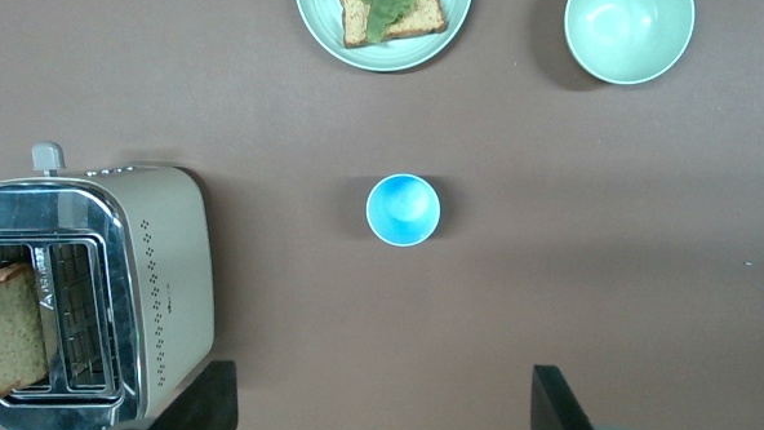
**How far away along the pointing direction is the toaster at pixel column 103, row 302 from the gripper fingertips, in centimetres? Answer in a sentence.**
Only counting the approach direction, the toaster at pixel column 103, row 302 is forward of the fingertip plane by 28.6 centimetres.

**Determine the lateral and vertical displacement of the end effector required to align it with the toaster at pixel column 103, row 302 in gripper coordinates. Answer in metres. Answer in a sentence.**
To line the gripper up with the toaster at pixel column 103, row 302 in its own frame, it should move 0.277 metres to the left and 0.054 metres down.

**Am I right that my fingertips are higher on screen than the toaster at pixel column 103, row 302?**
No.

